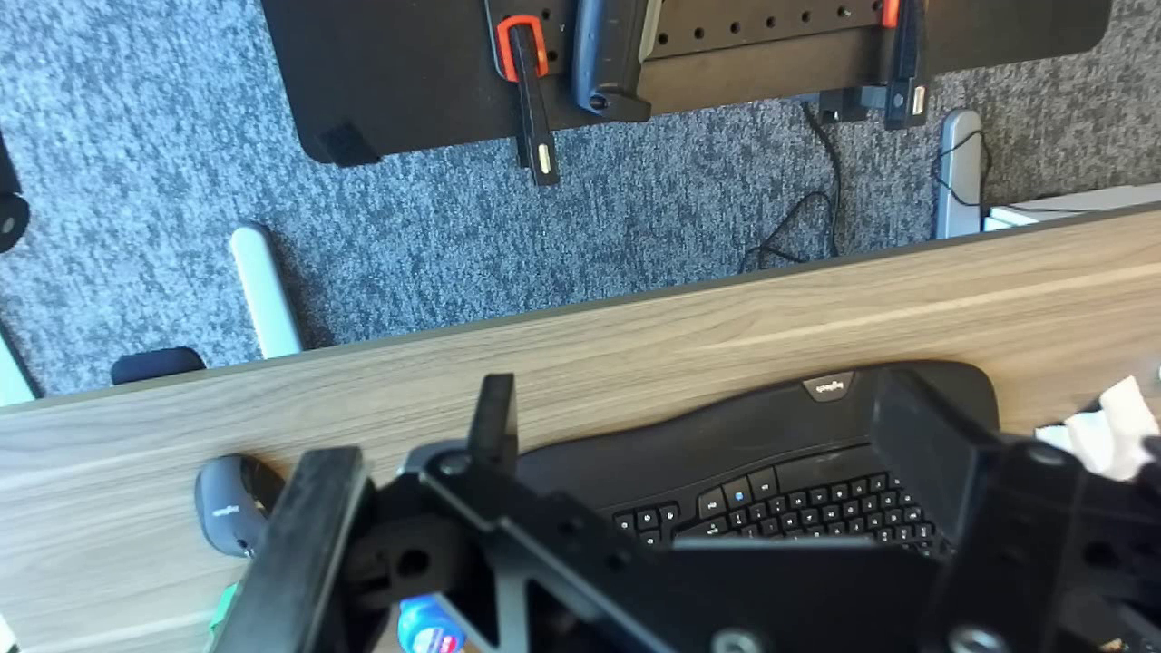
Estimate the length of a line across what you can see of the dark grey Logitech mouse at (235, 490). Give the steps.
Physical size ≈ 7.8 cm
Endpoints: (214, 547), (249, 456)
Apparent size = √((249 - 214)² + (547 - 456)²) = 97 px
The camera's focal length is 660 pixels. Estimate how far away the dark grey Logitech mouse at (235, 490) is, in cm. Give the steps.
Distance = focal length · physical size / apparent size = 660 · 7.8 / 97 = 53.1 cm
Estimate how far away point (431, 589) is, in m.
0.117
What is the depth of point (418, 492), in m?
0.112
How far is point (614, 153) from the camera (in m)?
1.220
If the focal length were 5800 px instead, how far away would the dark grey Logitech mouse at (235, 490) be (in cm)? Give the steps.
Distance = focal length · physical size / apparent size = 5800 · 7.8 / 97 = 466.4 cm
